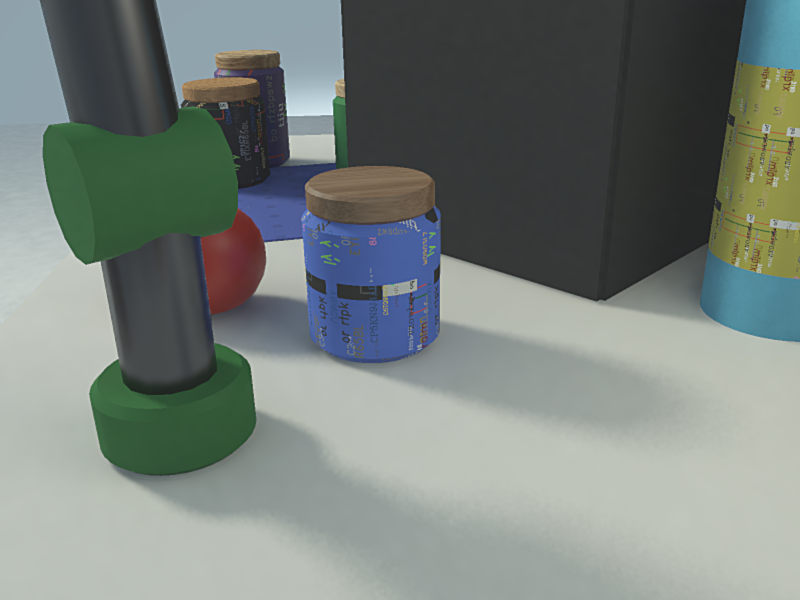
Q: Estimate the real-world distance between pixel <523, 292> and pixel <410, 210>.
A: 6.0 inches
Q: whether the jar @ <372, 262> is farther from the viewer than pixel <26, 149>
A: nope
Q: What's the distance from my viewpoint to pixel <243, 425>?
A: 13.9 inches
